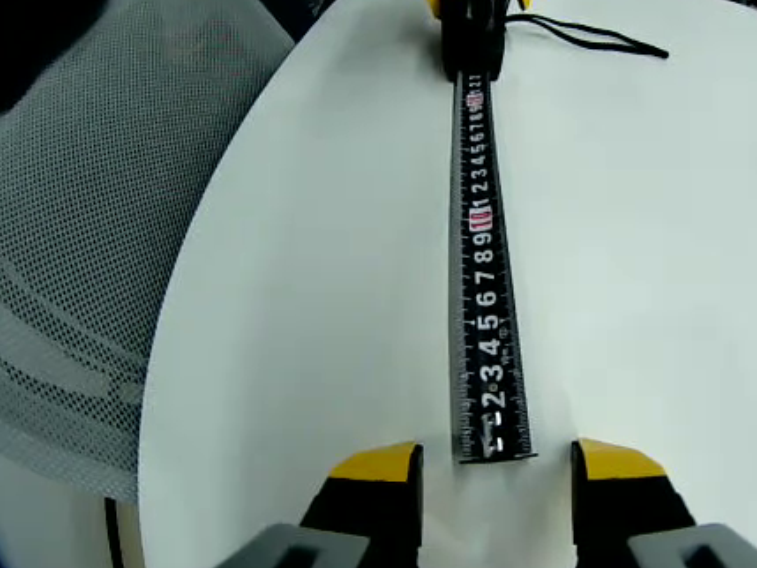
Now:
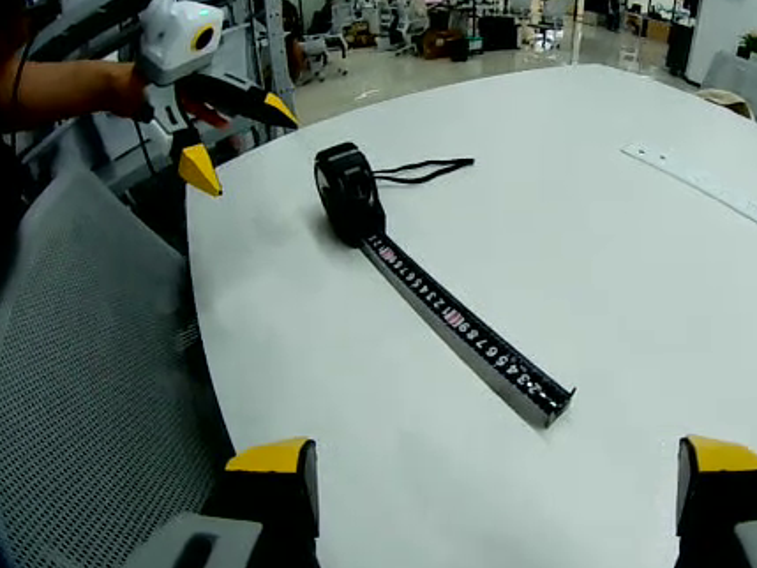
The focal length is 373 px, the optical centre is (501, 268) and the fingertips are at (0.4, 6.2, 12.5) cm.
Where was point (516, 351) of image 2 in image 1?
[517, 320]
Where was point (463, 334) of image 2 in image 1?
[472, 248]
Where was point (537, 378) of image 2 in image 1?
[510, 384]
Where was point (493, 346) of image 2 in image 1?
[493, 291]
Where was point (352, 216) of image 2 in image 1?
[458, 39]
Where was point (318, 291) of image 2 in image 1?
[379, 118]
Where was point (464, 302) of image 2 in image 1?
[507, 202]
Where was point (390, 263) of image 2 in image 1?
[469, 112]
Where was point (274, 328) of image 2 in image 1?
[303, 139]
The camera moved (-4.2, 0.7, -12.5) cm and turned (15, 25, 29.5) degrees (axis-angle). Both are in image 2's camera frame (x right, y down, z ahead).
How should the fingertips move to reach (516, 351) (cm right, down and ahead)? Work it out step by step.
In image 1: (517, 320)
Lens distortion: small
Without the rotation = (517, 320) rotated by (-15, -25, -29.5) degrees = (404, 458)
Parallax in x = 404 − 516 = -112 px
Pixels from centre = 404 − 501 = -97 px
Depth = (focal length × move right − pixels from centre × move ahead) ÷ parallax = (373 × (-4.2) − (-97) × (-12.5)) ÷ (-112) = (-1566.6 − 1212.5) ÷ (-112) = -2779.1 ÷ (-112) = 24.8 cm
Right of the camera = (x − centre x) × depth ÷ focal length = (516 − 501) × 24.8 ÷ 373 = 1.0 cm
Down from the camera = (y − centre y) × depth ÷ focal length = (351 − 268) × 24.8 ÷ 373 = 5.5 cm
Offset = (right, down, depth) − fingertips = (1.0, 5.5, 24.8) − (0.4, 6.2, 12.5) = (0.6, -0.7, 12.3) cm
Would closing now pinch that exact spot? no
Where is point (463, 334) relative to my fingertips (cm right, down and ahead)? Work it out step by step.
In image 1: (472, 248)
Lens distortion: small
Without the rotation = (472, 248) rotated by (-15, -25, -29.5) degrees = (314, 415)
Parallax in x = 314 − 463 = -149 px
Pixels from centre = 314 − 501 = -187 px
Depth = (focal length × move right − pixels from centre × move ahead) ÷ parallax = (373 × (-4.2) − (-187) × (-12.5)) ÷ (-149) = (-1566.6 − 2337.5) ÷ (-149) = -3904.1 ÷ (-149) = 26.2 cm
Right of the camera = (x − centre x) × depth ÷ focal length = (463 − 501) × 26.2 ÷ 373 = -2.7 cm
Down from the camera = (y − centre y) × depth ÷ focal length = (334 − 268) × 26.2 ÷ 373 = 4.6 cm
Offset = (right, down, depth) − fingertips = (-2.7, 4.6, 26.2) − (0.4, 6.2, 12.5) = (-3.1, -1.6, 13.7) cm
Would closing now pinch that exact spot? no
